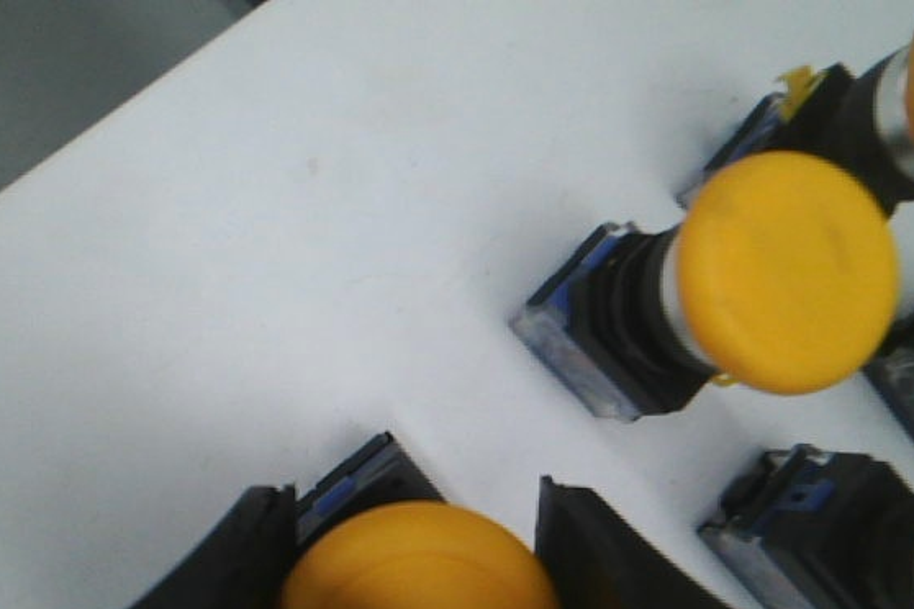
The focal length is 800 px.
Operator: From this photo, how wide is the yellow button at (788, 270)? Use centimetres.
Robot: 3.7 cm.
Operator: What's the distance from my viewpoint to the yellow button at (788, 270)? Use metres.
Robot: 0.125 m.
